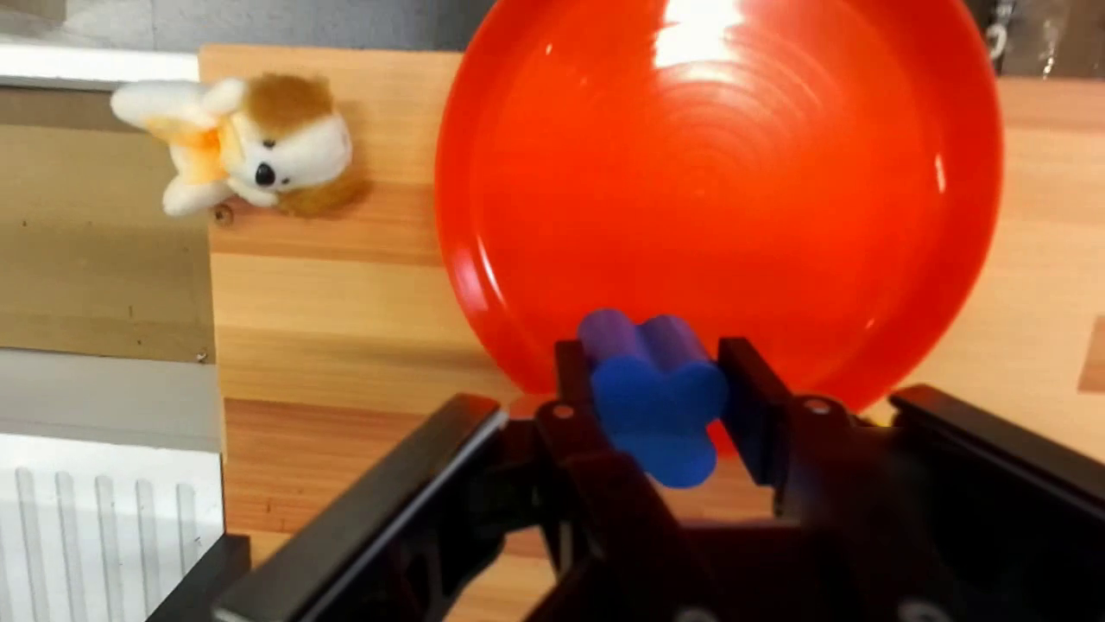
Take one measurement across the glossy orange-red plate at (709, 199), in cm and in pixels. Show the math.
Actual size ≈ 18.0 cm
Edges: (435, 206), (998, 206)
Size in the image = 998 - 435 = 563 px
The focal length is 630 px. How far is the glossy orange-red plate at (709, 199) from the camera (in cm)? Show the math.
Distance = focal length × actual size / size in the image = 630 × 18.0 / 563 = 20.1 cm
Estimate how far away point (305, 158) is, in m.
0.206
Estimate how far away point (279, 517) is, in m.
0.262
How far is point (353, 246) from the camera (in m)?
0.234
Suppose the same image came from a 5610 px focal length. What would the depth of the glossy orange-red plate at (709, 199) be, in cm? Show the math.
Distance = focal length × actual size / size in the image = 5610 × 18.0 / 563 = 179.4 cm
